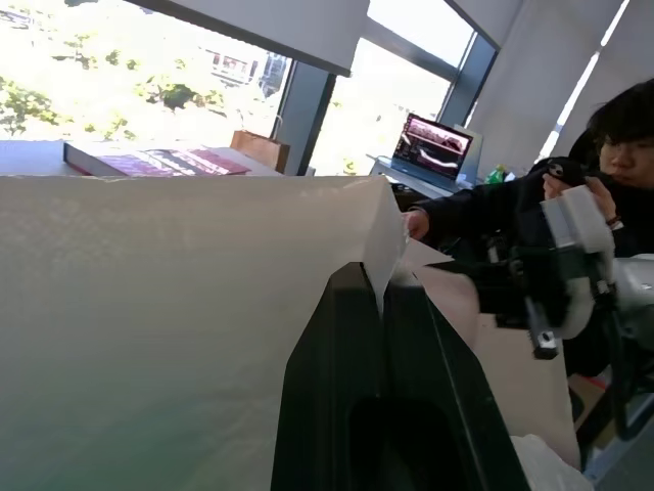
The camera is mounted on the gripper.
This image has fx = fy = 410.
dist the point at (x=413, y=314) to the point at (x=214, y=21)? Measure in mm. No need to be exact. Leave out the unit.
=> 1081
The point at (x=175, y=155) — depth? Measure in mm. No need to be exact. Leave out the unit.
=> 651
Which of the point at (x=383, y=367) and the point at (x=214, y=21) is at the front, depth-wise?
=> point at (x=383, y=367)
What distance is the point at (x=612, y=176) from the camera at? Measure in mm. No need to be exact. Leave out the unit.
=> 889
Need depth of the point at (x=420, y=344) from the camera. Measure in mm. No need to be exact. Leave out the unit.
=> 65
